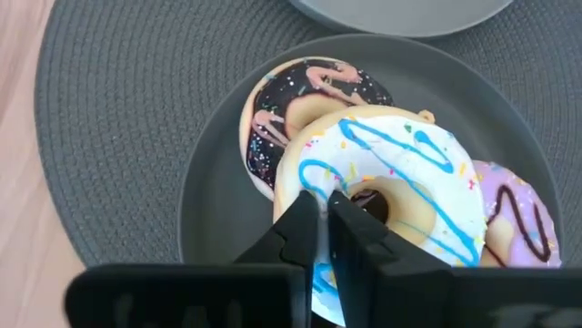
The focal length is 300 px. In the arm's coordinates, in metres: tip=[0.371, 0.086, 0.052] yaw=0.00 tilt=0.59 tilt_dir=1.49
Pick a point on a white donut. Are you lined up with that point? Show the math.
White donut: at (399, 173)
Where the gripper would land: (302, 220)
Gap right in the picture ≈ 0.029 m
Gap up in the picture ≈ 0.014 m
Picture right, in the arm's axes = (cos(yaw), sin(yaw)) = (cos(0.00), sin(0.00)) = (1.000, 0.000)
Picture up, in the arm's axes = (-sin(yaw), cos(yaw)) = (0.000, 1.000)
Move = gap right × picture right + gap up × picture up = 0.029 × (1.000, 0.000) + 0.014 × (0.000, 1.000) = (0.029, 0.014) m
Goal = tip + move = (0.371, 0.086) + (0.029, 0.014) = (0.400, 0.100) m
Distance to move = √(0.029² + 0.014²) = 0.032 m
Lined up (within 0.02 m)? 0.032 ≥ 0.02, so no
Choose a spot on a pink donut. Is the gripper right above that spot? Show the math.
Pink donut: at (518, 219)
Where the gripper would land: (302, 220)
Gap right in the picture ≈ 0.101 m
Gap up in the picture ≈ -0.001 m
Picture right, in the arm's axes = (cos(yaw), sin(yaw)) = (cos(0.00), sin(0.00)) = (1.000, 0.000)
Picture up, in the arm's axes = (-sin(yaw), cos(yaw)) = (0.000, 1.000)
Move = gap right × picture right + gap up × picture up = 0.101 × (1.000, 0.000) + (-0.001) × (0.000, 1.000) = (0.101, -0.001) m
Goal = tip + move = (0.371, 0.086) + (0.101, -0.001) = (0.472, 0.085) m
Distance to move = √(0.101² + (-0.001)²) = 0.101 m
Lined up (within 0.02 m)? 0.101 ≥ 0.02, so no
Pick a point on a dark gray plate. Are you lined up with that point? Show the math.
Dark gray plate: at (209, 210)
Where the gripper would land: (302, 220)
Gap right in the picture ≈ -0.050 m
Gap up in the picture ≈ 0.004 m
Picture right, in the arm's axes = (cos(yaw), sin(yaw)) = (cos(0.00), sin(0.00)) = (1.000, 0.000)
Picture up, in the arm's axes = (-sin(yaw), cos(yaw)) = (0.000, 1.000)
Move = gap right × picture right + gap up × picture up = -0.050 × (1.000, 0.000) + 0.004 × (0.000, 1.000) = (-0.050, 0.004) m
Goal = tip + move = (0.371, 0.086) + (-0.050, 0.004) = (0.321, 0.090) m
Distance to move = √((-0.050)² + 0.004²) = 0.050 m
Lined up (within 0.02 m)? 0.050 ≥ 0.02, so no
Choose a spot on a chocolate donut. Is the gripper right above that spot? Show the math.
Chocolate donut: at (272, 118)
Where the gripper would land: (302, 220)
Gap right in the picture ≈ -0.018 m
Gap up in the picture ≈ 0.045 m
Picture right, in the arm's axes = (cos(yaw), sin(yaw)) = (cos(0.00), sin(0.00)) = (1.000, 0.000)
Picture up, in the arm's axes = (-sin(yaw), cos(yaw)) = (0.000, 1.000)
Move = gap right × picture right + gap up × picture up = -0.018 × (1.000, 0.000) + 0.045 × (0.000, 1.000) = (-0.018, 0.045) m
Goal = tip + move = (0.371, 0.086) + (-0.018, 0.045) = (0.353, 0.131) m
Distance to move = √((-0.018)² + 0.045²) = 0.048 m
Lined up (within 0.02 m)? 0.048 ≥ 0.02, so no
